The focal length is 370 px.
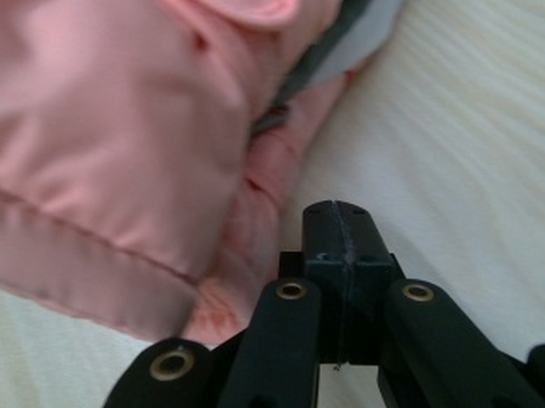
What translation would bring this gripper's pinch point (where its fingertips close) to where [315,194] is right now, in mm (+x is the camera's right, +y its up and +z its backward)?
(-1, 10, -18)

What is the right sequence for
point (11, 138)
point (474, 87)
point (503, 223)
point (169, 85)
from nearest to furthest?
point (11, 138)
point (169, 85)
point (503, 223)
point (474, 87)

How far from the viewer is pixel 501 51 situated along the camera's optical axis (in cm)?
14.4

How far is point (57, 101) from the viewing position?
76mm

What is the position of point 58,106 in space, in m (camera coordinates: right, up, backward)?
(-0.041, 0.019, -0.074)

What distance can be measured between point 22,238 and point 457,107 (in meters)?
0.142

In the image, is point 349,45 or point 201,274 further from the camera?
point 349,45

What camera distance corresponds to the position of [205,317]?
0.097 m

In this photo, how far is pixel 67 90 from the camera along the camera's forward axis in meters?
0.088

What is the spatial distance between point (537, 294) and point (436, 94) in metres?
0.081

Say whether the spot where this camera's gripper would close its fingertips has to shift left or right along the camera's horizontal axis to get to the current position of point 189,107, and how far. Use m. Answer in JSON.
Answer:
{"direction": "left", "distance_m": 0.038}

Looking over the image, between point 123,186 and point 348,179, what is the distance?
0.083 metres

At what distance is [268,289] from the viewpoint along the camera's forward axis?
0.233 ft

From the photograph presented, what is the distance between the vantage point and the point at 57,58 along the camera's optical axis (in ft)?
0.296

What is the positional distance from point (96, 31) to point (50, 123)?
3.4 centimetres

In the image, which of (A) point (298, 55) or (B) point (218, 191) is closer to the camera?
(B) point (218, 191)

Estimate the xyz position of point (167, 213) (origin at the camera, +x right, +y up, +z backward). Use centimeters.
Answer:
(-2.2, -0.2, -7.9)

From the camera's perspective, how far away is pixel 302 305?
66 mm

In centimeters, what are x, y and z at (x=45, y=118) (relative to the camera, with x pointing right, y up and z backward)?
(-4.2, 1.6, -7.1)

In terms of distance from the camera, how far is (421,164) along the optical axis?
0.132 m

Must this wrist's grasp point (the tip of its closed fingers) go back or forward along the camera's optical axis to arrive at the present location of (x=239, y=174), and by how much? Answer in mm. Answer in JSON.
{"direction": "back", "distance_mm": 18}

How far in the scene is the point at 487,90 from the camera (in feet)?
0.454

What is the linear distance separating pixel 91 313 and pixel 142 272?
1.3 cm

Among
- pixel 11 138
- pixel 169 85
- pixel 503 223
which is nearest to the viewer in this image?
pixel 11 138

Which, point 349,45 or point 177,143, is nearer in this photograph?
point 177,143

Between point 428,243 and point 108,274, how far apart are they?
9.6 centimetres

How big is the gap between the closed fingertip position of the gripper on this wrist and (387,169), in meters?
0.039
